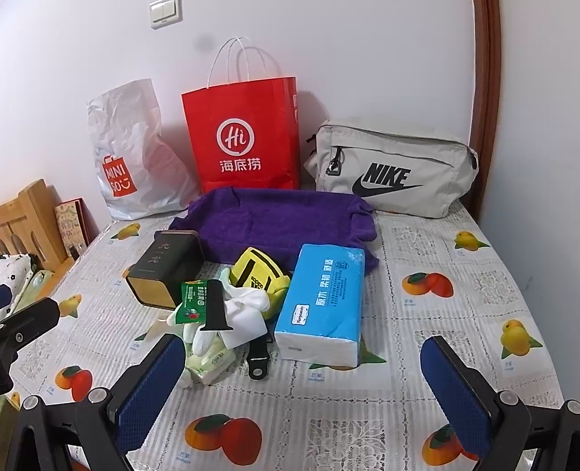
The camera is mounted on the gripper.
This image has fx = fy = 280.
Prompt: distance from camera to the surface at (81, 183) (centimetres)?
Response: 76.5cm.

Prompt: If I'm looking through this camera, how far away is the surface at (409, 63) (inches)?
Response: 21.2in.

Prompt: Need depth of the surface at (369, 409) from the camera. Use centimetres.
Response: 23.5cm.

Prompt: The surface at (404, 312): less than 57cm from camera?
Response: Yes.

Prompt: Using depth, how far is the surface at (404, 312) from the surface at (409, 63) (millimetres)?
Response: 583mm.

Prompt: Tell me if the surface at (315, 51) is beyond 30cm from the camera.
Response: Yes.

